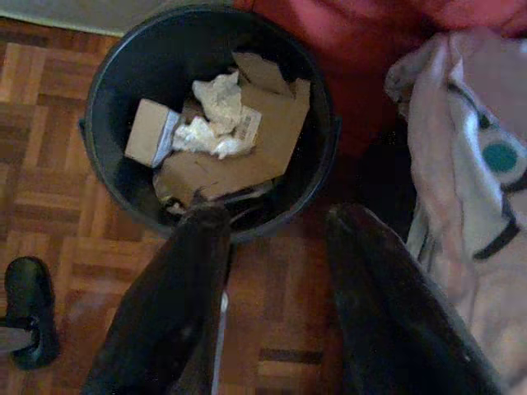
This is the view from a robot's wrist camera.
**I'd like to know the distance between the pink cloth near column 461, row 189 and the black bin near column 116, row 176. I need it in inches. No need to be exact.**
about 15 in

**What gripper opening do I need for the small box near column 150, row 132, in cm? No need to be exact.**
about 6 cm

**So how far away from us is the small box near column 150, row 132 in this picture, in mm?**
about 441 mm

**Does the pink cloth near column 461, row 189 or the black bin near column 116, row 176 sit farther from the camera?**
the black bin

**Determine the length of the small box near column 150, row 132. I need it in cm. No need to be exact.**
about 8 cm

